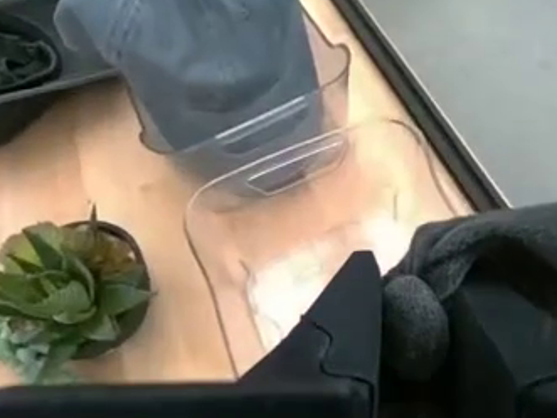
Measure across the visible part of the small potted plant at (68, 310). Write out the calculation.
Actual span ≈ 10.8 cm
Edges: (13, 234), (100, 353)
Span in pixels = √((100 − 13)² + (353 − 234)²) = 147 px
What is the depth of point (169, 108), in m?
0.413
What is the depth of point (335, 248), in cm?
44.6
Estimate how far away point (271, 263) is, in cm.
44.3
